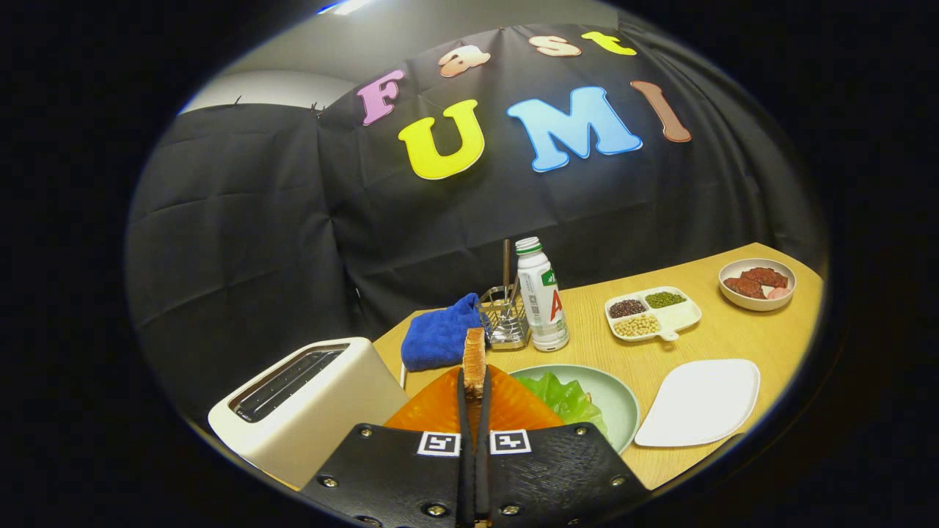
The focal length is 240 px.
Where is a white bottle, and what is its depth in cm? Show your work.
Location: (536, 273)
Opposite edges: (522, 298), (557, 290)
Apparent size = √((557 − 522)² + (298 − 290)²) = 36 px
True size ≈ 5.5 cm
Distance = focal length × true size ÷ apparent size = 240 × 5.5 ÷ 36 = 36.7 cm
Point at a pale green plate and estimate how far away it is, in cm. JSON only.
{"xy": [611, 394], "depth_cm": 20.8}
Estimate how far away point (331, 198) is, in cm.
87.1
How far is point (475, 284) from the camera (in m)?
0.78
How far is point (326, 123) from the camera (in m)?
0.78
